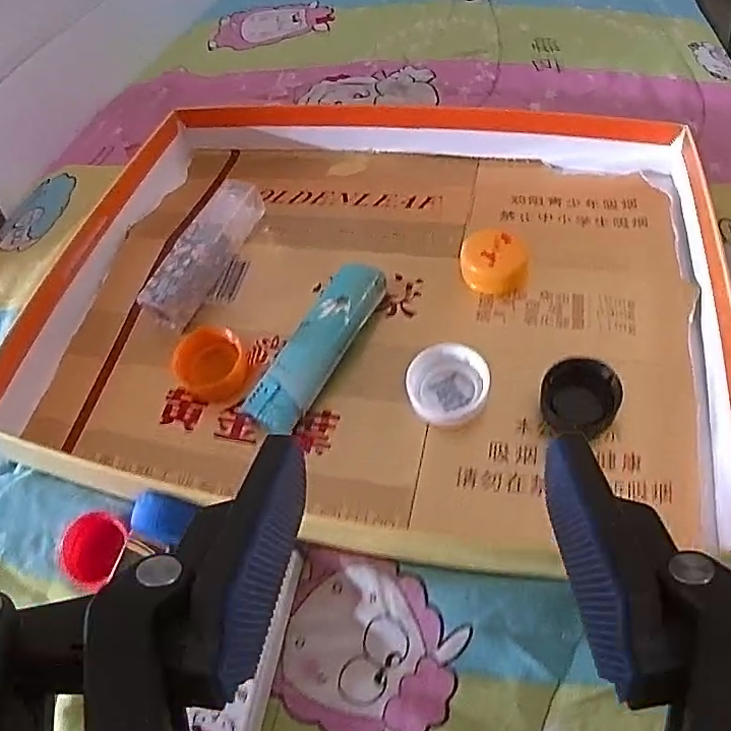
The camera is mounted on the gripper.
- Which side should I shove the blue cap at (160, 515) from, left or right, so it slides out of the frame across the more distant side edge?
[1] left [2] right
- 1
- With x counting up from the image's left edge, would assigning the teal tube's x to the white cap at (446, 381) by mistake give an x that is too small or too large?
[1] too large [2] too small
- 2
- If a robot sorting these two by position mixed up its rule and ordered them right-to-left instead of left-to-right, which comes first, the white cap at (446, 381) or the open orange cap at (210, 363)?
[1] the white cap [2] the open orange cap
- 1
- For a person standing opposite the camera and facing it, which side of the orange lid is the red cap at (94, 546) on from their point of view, left or right?
[1] right [2] left
- 1
- Someone says the orange lid is farther from the camera than the blue cap at (160, 515). Are they right?
[1] no [2] yes
- 2
- Seen through the front of a slide of this image, which side holds the orange lid, right or left?
[1] left [2] right
- 2
